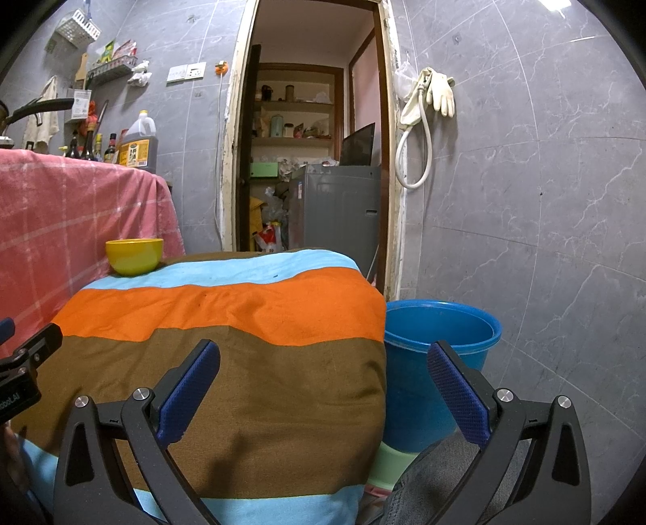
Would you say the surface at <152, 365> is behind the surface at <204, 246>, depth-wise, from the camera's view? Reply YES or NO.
NO
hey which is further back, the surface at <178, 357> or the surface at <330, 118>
The surface at <330, 118>
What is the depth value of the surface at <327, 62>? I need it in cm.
179.5 cm
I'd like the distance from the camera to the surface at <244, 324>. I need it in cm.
23.5 cm
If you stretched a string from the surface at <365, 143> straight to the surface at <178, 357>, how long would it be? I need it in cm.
153.4 cm
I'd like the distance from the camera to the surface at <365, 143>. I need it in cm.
138.2 cm
